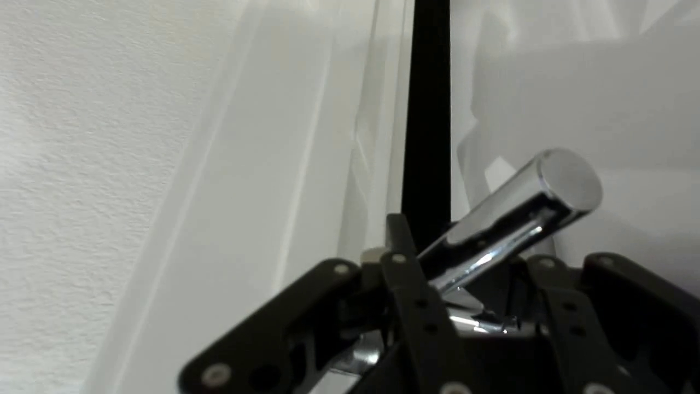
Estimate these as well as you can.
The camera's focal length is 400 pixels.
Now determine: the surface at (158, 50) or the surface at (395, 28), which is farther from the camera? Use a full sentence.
Ranking the surface at (158, 50) and the surface at (395, 28) by depth, the farther comes out as the surface at (395, 28).
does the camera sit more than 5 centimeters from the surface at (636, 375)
Yes
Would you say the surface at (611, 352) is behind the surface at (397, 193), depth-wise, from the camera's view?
No
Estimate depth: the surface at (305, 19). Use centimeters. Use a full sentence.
The range from the camera to the surface at (305, 19) is 32.2 centimeters.
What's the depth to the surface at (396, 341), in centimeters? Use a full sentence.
From where the picture was taken, the surface at (396, 341) is about 9.7 centimeters away.
